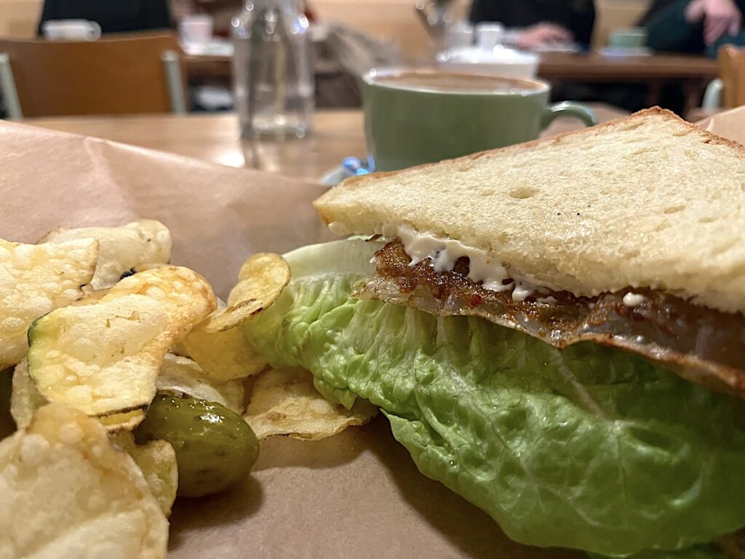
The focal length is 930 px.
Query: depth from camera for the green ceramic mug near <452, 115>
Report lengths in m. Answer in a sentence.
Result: The green ceramic mug near <452, 115> appears at a camera distance of 0.495 meters.
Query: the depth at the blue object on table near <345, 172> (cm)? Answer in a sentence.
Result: Measured from the camera, the blue object on table near <345, 172> is 54.8 centimeters away.
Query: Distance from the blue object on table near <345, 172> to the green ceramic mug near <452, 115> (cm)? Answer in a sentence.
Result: From the green ceramic mug near <452, 115> to the blue object on table near <345, 172> it is 8.3 centimeters.
